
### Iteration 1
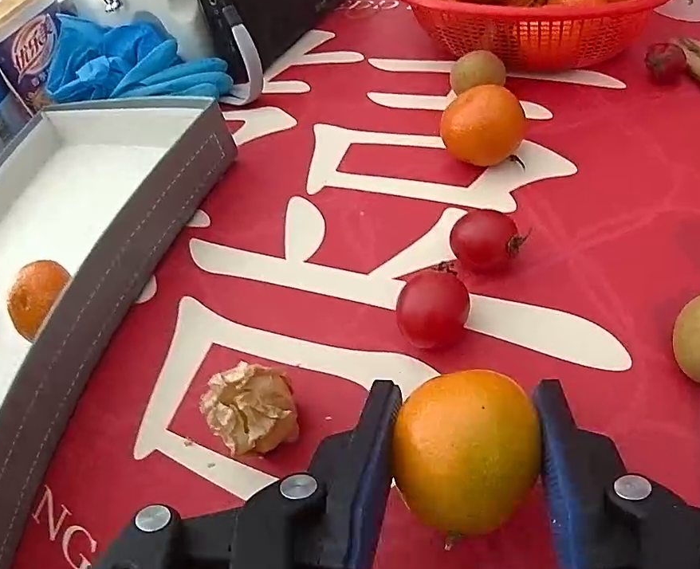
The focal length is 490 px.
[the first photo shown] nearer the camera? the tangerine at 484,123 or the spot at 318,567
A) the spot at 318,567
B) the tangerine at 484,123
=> A)
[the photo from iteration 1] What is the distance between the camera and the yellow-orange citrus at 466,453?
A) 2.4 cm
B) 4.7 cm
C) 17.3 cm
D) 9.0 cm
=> D)

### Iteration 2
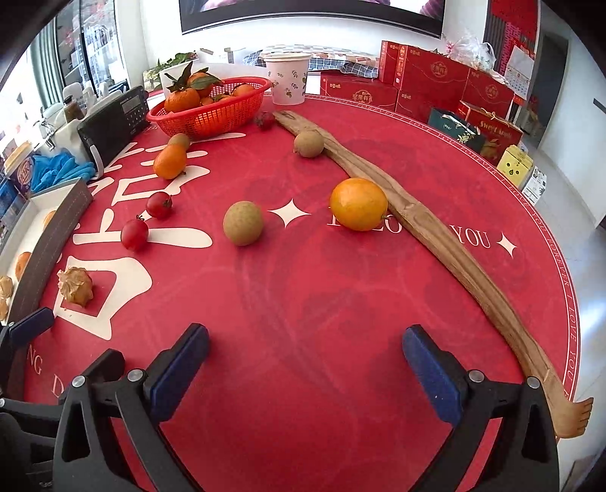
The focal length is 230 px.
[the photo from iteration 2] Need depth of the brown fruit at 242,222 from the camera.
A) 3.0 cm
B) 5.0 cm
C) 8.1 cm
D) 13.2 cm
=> D)

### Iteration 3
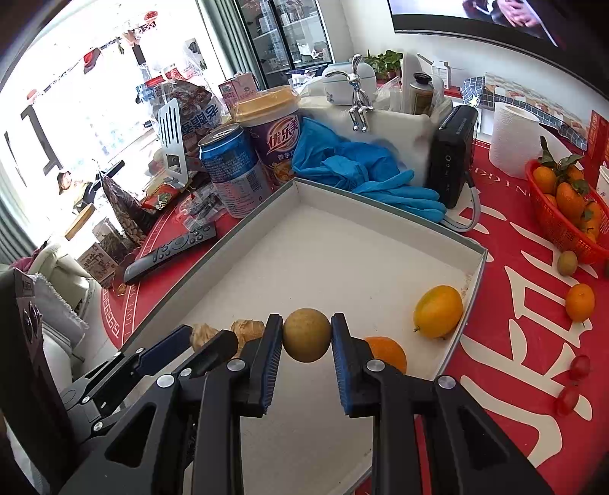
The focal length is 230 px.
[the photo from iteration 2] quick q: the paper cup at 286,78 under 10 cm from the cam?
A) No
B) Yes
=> A)
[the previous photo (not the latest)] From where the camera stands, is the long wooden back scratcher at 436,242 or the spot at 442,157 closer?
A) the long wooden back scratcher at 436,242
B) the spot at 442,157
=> A)
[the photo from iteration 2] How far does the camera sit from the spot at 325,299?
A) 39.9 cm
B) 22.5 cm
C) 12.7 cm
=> C)
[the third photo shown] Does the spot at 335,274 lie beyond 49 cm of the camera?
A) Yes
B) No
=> B)
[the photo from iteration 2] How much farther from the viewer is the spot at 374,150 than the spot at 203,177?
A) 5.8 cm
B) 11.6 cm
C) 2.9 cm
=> C)
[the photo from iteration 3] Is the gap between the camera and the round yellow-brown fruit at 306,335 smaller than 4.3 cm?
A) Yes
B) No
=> B)
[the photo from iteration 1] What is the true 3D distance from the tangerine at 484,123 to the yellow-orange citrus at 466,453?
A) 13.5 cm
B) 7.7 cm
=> A)
